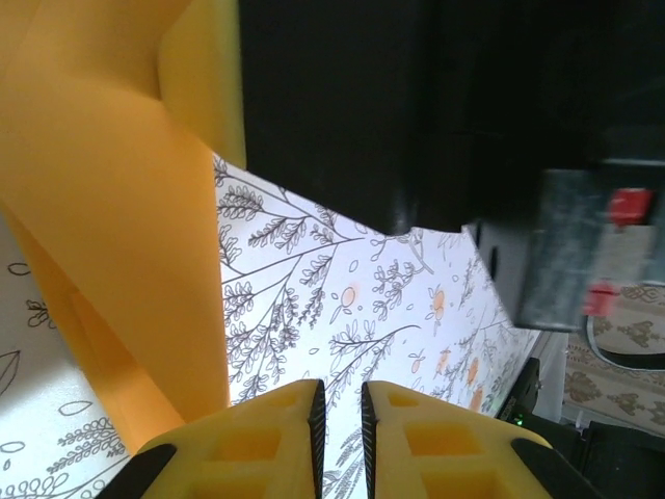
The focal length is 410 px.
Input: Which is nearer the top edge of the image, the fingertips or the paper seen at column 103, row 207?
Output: The paper seen at column 103, row 207
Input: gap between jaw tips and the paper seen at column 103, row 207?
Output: Approximately 0.073 m
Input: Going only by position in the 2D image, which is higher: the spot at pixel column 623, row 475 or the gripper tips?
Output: The gripper tips
